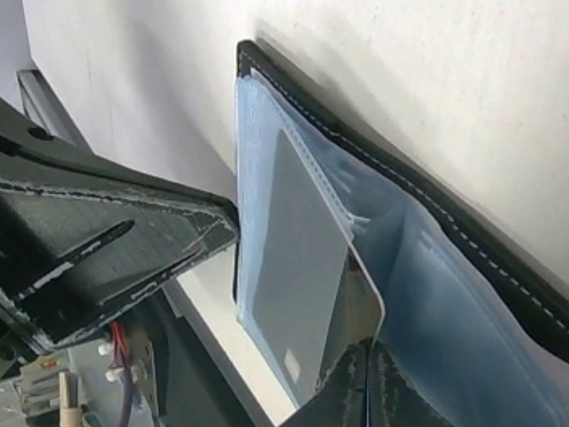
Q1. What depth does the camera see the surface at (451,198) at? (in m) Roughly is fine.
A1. 0.13 metres, roughly.

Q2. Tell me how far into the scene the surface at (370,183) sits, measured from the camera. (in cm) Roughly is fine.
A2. Estimated at 14 centimetres.

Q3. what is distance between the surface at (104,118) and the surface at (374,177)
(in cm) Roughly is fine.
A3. My estimate is 30 centimetres.

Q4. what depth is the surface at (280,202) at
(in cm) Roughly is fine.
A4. 18 centimetres from the camera.

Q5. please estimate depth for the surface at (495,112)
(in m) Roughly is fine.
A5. 0.12 metres.

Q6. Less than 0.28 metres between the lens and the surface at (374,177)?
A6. yes

